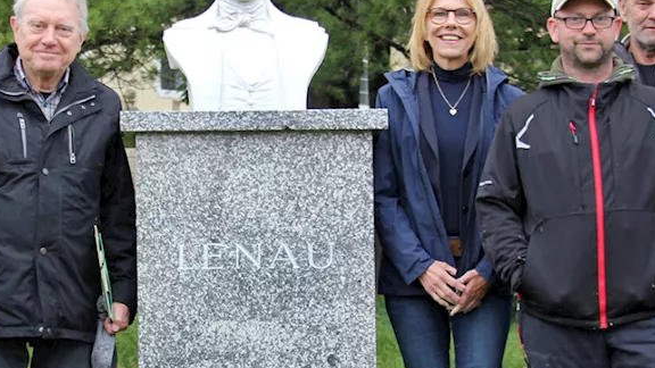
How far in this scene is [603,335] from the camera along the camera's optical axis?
4097 mm

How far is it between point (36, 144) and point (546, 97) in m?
1.61

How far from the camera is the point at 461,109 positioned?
14.8 feet

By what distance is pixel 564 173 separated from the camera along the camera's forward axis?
13.4ft

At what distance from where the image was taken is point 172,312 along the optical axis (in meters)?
4.23

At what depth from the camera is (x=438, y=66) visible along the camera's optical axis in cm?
455

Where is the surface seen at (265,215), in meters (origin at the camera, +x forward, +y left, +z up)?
(4.27, 0.20, -0.10)

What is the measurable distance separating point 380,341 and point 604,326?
24.6 feet

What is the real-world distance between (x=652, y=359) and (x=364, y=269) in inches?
36.8

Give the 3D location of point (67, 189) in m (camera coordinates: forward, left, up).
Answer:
(4.14, 0.82, -0.02)

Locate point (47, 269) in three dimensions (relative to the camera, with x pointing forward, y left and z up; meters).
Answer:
(4.09, 0.87, -0.27)

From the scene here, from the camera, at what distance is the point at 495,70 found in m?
4.59

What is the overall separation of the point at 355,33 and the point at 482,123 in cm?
709

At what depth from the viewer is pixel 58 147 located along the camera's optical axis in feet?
13.7

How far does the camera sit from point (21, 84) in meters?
4.21

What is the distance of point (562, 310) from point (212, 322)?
3.60ft

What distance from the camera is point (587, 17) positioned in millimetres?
4261

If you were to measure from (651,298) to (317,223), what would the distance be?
1.06 m
